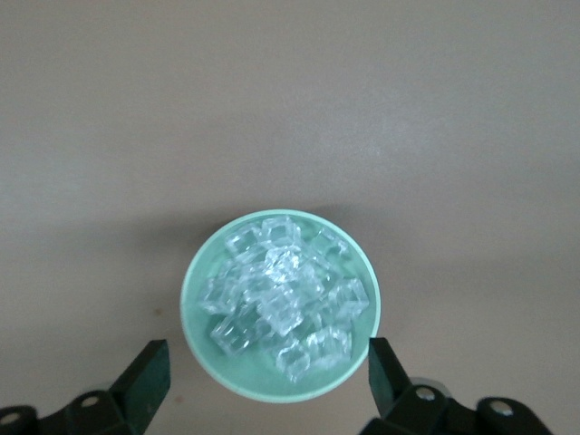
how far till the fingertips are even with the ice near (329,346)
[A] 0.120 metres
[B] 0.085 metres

B

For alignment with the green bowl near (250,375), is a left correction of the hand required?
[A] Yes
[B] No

A

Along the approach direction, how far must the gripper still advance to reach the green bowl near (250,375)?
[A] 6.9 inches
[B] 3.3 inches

B

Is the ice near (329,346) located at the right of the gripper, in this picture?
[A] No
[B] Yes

B

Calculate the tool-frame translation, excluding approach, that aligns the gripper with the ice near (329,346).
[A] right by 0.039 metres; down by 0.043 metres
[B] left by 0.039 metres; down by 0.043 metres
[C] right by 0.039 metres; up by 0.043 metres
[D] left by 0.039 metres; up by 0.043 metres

A

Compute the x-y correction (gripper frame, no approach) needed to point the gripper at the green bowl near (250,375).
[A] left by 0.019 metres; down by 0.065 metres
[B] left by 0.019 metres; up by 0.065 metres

A

